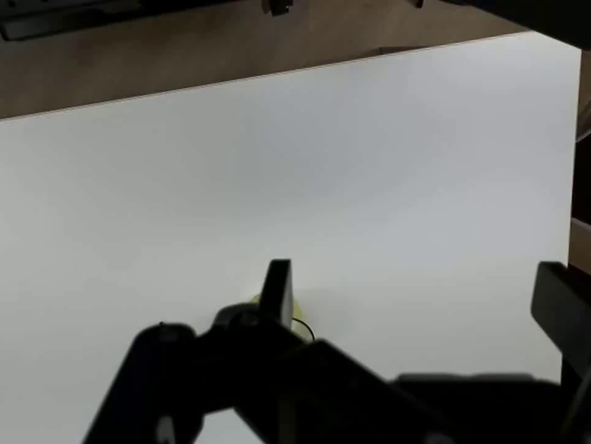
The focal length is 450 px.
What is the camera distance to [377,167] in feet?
2.081

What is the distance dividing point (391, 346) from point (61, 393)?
19.64 inches

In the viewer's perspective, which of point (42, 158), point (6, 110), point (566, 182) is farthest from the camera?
point (6, 110)

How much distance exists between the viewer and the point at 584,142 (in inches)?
62.52

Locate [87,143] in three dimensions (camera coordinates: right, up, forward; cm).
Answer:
(-24.6, 9.3, 56.0)

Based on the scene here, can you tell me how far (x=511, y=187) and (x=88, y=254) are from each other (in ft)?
2.024

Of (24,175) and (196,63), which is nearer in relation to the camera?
(24,175)

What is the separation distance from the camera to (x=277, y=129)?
1.943 ft

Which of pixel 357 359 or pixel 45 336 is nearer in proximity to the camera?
pixel 45 336

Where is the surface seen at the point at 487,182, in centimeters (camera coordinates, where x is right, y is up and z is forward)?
(29.6, 6.0, 67.5)

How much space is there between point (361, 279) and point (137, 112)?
0.387 m

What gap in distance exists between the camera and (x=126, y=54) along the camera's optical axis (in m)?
1.360

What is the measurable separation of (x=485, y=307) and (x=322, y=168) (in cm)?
38.9

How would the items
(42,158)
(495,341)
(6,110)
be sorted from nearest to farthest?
(42,158)
(495,341)
(6,110)

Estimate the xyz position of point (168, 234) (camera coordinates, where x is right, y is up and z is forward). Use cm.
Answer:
(-16.6, -1.6, 61.4)

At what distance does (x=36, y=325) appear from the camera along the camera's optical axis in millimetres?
626

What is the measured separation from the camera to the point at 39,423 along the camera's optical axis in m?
0.678

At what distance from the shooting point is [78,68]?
4.439 feet

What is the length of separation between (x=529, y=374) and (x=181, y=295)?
2.168 feet

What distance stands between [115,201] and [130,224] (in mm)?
34

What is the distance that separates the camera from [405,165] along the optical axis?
2.105 feet

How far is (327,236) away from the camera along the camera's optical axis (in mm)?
657

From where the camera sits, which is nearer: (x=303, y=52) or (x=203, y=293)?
(x=203, y=293)
